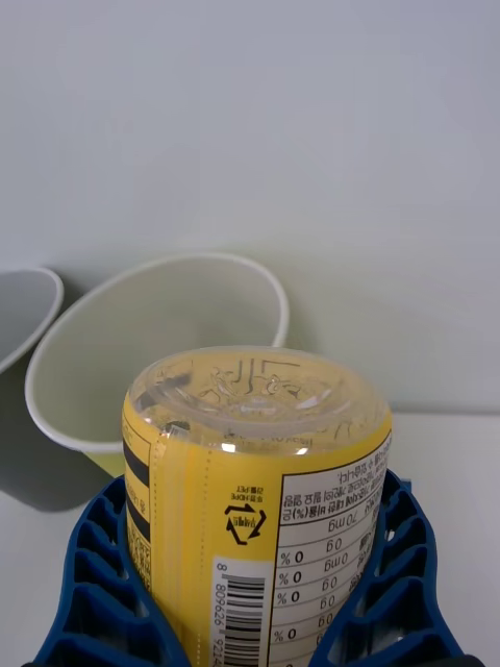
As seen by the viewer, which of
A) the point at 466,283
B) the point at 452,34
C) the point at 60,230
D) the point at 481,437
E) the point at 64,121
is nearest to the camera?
the point at 452,34

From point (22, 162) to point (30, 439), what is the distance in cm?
25.5

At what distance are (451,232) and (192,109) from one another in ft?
0.71

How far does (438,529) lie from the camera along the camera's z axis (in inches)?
15.06

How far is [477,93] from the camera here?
0.814ft

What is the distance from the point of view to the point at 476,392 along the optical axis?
0.44 meters

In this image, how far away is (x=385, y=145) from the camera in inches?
11.05

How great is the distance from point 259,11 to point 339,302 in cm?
23.5

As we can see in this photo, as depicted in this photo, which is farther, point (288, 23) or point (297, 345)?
point (297, 345)

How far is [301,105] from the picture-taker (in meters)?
0.27

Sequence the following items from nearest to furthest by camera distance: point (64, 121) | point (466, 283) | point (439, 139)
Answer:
point (439, 139) < point (64, 121) < point (466, 283)

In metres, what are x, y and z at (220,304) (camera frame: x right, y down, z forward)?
(-0.024, -0.030, 0.393)

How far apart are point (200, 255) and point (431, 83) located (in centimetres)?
21.5

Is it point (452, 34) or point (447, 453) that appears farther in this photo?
point (447, 453)

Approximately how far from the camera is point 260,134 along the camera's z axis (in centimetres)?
29.3

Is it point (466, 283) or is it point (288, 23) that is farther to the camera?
point (466, 283)

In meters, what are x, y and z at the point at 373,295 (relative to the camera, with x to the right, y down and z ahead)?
(0.118, -0.038, 0.377)

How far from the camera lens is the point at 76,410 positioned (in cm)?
34.3

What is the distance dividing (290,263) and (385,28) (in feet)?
0.59

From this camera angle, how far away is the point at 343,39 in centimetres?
24.3

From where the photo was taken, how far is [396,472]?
43.2 centimetres

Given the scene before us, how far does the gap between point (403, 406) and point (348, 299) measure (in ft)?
0.59

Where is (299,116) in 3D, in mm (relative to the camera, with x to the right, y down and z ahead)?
(37, -151, 279)
